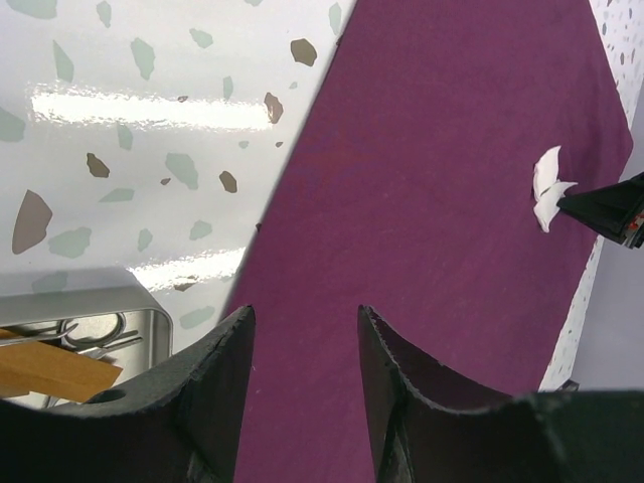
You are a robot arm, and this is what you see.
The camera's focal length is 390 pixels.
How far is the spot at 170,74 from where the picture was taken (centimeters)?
It's about 18.8 cm away.
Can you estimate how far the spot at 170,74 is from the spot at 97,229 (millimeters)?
Estimated: 82 mm.
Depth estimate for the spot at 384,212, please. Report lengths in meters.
0.306 m from the camera.
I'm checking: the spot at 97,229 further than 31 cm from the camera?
no
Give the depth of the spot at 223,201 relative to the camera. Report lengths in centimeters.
About 22.1 cm.
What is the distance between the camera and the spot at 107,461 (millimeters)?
The camera is 50 mm from the spot at 107,461.
